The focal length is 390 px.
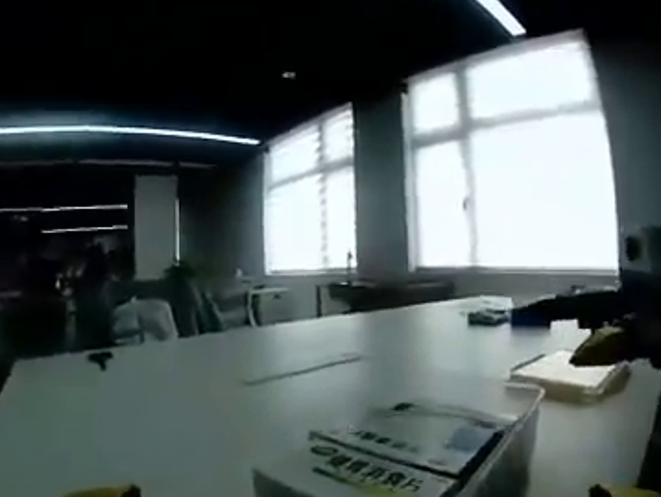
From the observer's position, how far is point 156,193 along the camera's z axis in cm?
583.6

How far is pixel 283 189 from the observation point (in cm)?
496.9

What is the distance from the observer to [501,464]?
20.8cm

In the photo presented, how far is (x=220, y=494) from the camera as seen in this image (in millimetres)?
284

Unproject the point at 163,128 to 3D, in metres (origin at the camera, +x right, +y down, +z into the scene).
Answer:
(-1.950, -1.448, 4.142)

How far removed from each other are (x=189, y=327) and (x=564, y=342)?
4.689 feet

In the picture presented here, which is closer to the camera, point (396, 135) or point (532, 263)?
point (532, 263)

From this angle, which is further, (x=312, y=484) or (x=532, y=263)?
(x=532, y=263)

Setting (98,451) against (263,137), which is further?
(263,137)

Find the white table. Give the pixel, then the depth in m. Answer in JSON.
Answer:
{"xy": [157, 414], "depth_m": 0.483}

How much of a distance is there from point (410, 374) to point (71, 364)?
2.692ft

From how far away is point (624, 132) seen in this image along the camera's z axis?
1.876 metres

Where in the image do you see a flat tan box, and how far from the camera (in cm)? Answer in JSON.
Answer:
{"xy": [573, 377], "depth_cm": 49.0}

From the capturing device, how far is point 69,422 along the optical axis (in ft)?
1.420

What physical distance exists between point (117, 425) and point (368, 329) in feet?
2.756

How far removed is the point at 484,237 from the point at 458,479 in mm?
2830

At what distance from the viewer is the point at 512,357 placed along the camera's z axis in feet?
2.314

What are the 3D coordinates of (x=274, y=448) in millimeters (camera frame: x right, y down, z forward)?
(-65, 212, 381)

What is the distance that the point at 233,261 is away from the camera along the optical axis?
588.2 cm
